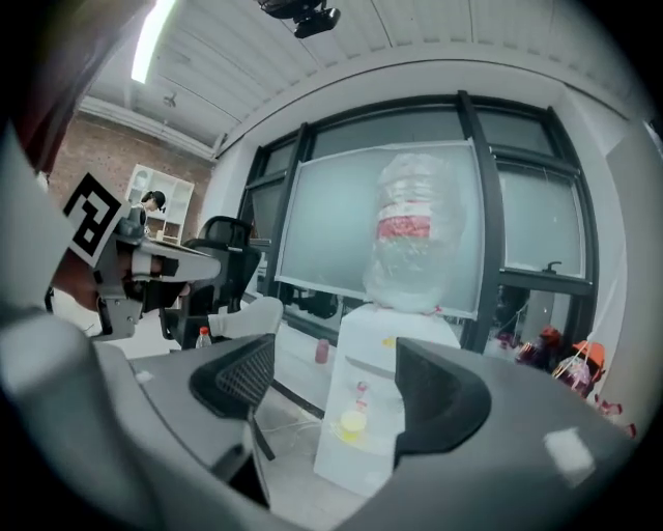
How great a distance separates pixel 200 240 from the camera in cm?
61.5

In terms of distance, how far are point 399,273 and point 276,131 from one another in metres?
2.40

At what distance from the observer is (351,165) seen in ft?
4.10

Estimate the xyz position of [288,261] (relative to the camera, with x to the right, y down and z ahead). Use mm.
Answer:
(-434, -6, 1479)

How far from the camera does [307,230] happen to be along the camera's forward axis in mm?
1406

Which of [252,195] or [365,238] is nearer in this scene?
[365,238]

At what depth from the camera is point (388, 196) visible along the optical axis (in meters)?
0.42

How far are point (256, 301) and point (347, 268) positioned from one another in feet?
2.27

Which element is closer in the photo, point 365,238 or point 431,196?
point 431,196

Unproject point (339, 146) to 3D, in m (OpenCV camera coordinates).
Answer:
(0.062, -1.238, 1.458)

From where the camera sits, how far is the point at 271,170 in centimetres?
198.3

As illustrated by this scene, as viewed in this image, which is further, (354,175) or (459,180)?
(354,175)

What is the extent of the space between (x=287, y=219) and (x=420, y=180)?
4.455 ft

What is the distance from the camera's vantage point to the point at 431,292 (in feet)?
1.20

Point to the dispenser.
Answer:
(390,406)

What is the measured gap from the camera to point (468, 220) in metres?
0.81

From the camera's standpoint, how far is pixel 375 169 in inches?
44.94

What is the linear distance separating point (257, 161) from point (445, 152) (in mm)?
2401
